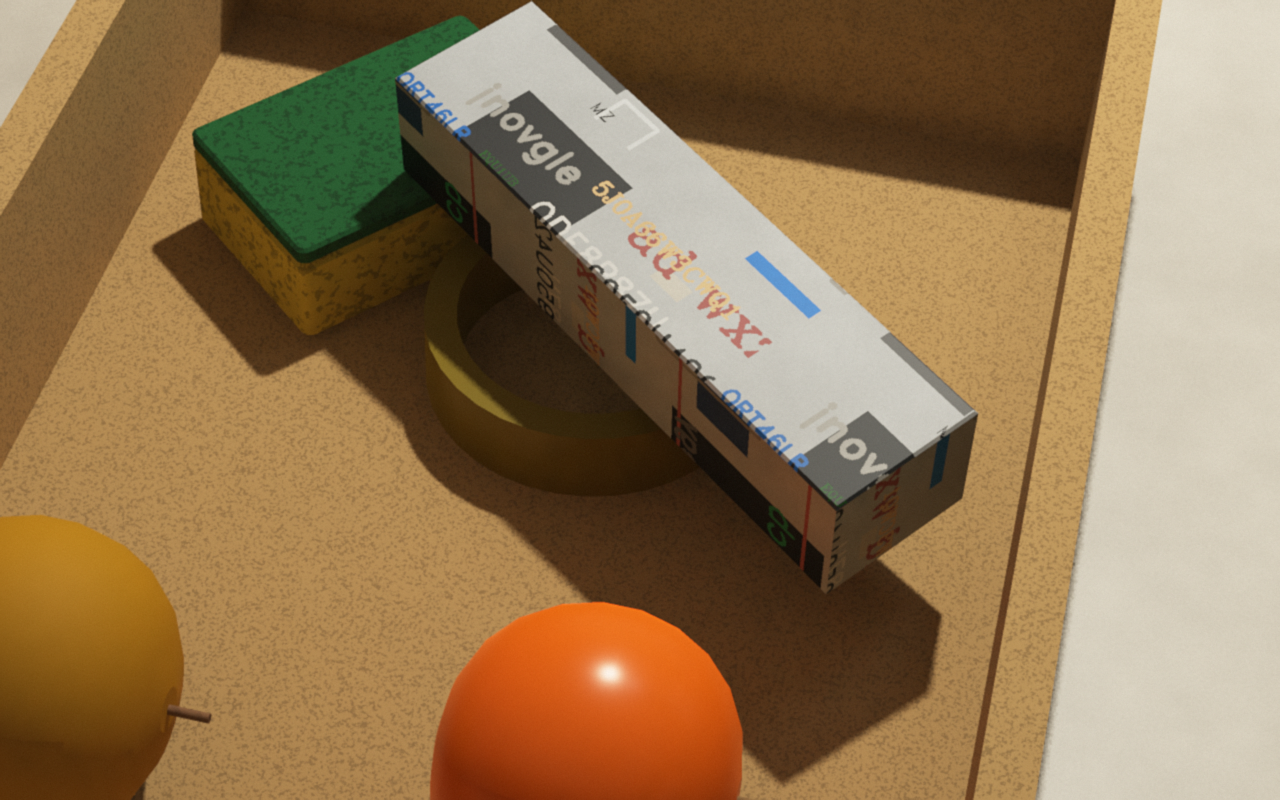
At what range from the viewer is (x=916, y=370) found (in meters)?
0.672

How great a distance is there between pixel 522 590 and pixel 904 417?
11.6cm

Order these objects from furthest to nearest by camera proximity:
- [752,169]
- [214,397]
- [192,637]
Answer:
1. [752,169]
2. [214,397]
3. [192,637]

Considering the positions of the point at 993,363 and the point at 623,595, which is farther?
the point at 993,363

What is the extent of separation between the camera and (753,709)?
2.244ft

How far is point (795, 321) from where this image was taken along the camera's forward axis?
0.681 meters

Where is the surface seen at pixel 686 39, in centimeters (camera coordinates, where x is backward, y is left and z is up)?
(-83.0, -1.5, 11.3)

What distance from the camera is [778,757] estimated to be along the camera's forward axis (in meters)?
0.674

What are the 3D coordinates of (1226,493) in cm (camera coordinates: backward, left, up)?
(-74.3, -16.4, -2.6)

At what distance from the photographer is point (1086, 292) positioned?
0.689 metres

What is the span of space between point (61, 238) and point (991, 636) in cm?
27.9

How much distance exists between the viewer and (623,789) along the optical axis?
585mm

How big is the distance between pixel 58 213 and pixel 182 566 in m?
0.107

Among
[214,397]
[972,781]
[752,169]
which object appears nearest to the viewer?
[972,781]

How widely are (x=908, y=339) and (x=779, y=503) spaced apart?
0.393ft

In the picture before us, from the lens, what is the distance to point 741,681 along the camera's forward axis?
0.690 meters

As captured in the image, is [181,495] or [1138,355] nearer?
[181,495]

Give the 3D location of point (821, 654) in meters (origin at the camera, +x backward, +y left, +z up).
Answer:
(-0.697, -0.048, -0.067)

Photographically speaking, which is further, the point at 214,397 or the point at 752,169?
the point at 752,169

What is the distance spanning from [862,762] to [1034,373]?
148 mm

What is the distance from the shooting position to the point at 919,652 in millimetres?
698

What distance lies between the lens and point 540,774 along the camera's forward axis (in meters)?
0.586

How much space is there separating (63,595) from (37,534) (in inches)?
0.83
